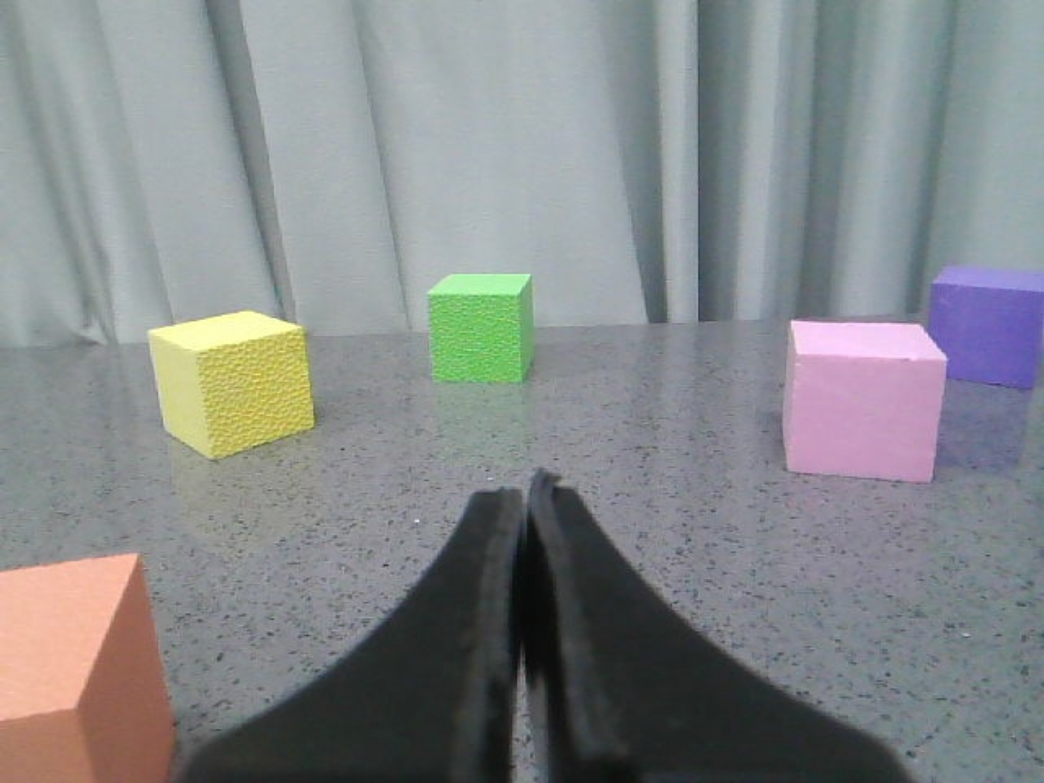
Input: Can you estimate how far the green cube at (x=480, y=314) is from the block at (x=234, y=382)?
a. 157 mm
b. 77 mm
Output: a. 157 mm
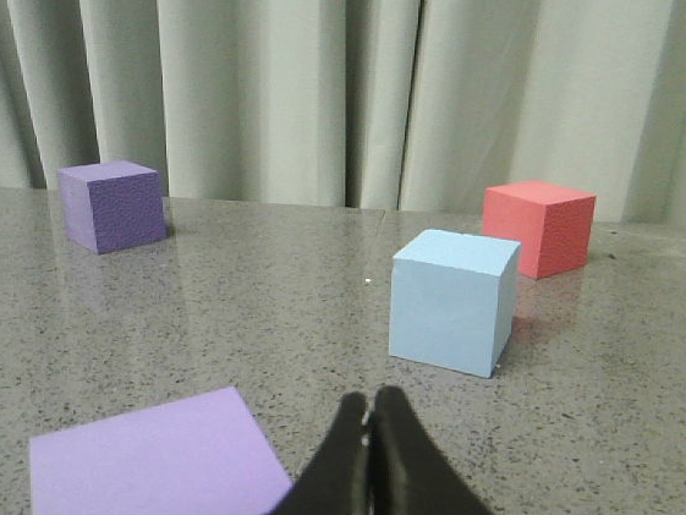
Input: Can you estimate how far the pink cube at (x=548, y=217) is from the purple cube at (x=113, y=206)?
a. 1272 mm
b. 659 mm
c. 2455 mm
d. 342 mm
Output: d. 342 mm
